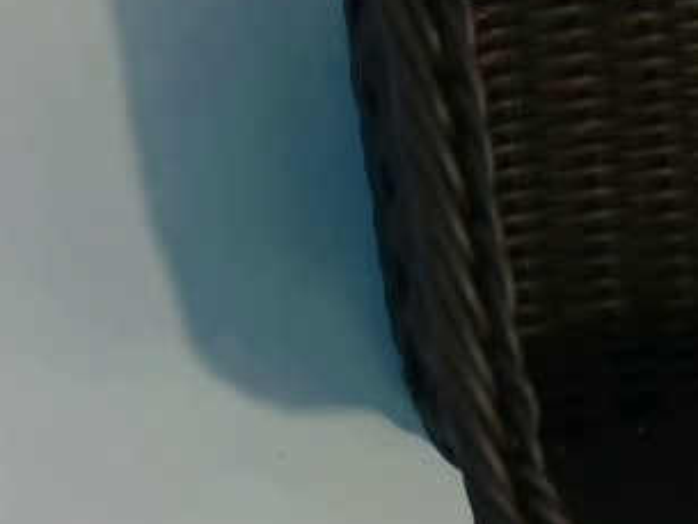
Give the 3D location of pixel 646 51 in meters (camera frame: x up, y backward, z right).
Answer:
(0.036, -0.200, 0.050)

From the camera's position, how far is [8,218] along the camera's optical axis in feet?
0.580

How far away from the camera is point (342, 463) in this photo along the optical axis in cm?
19.6

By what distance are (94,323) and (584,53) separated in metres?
0.090

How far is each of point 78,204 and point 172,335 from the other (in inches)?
0.96

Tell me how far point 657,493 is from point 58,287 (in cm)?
9.5

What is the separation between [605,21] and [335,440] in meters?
0.083

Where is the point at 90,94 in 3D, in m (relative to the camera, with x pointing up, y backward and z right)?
(0.025, -0.181, -0.038)

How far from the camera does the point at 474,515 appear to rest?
5.91 inches

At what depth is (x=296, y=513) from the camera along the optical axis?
0.633 feet

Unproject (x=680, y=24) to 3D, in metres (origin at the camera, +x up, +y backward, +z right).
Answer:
(0.041, -0.201, 0.057)

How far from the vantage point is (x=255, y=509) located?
7.50 inches

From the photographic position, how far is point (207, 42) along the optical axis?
18.7cm

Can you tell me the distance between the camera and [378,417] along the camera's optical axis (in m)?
0.198

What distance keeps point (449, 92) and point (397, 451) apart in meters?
0.074

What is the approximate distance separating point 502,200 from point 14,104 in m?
0.076

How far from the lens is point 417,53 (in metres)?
0.147

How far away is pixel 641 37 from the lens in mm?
200
